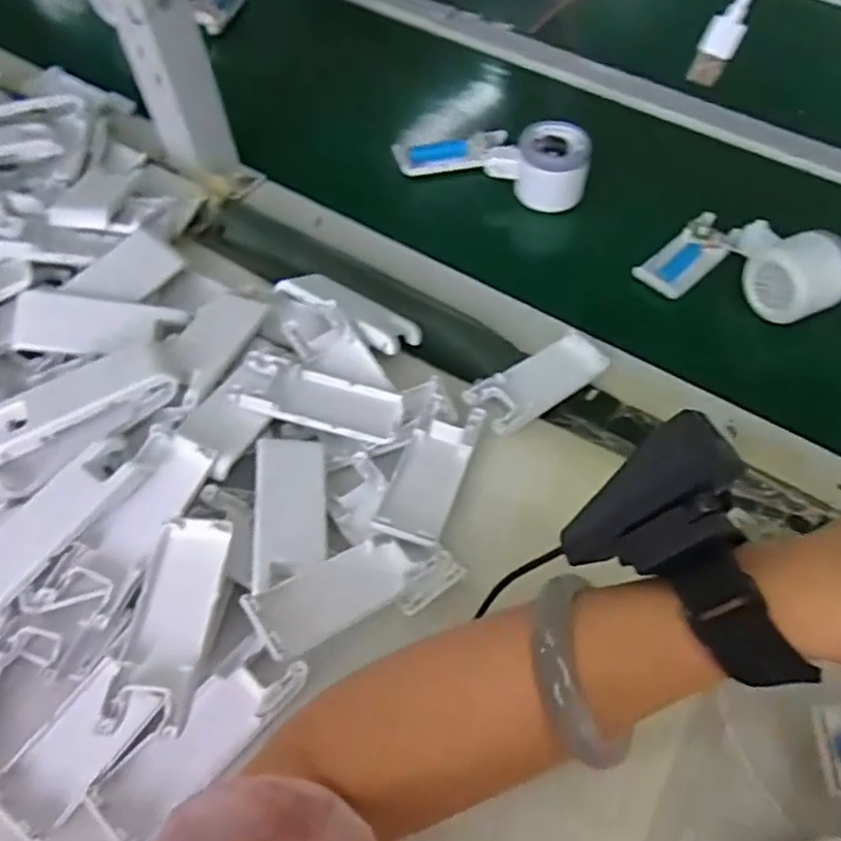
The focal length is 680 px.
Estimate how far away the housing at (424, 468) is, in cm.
40.3
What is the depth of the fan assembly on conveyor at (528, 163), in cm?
59.1
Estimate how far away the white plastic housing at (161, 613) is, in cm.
34.0
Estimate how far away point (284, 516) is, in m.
0.374
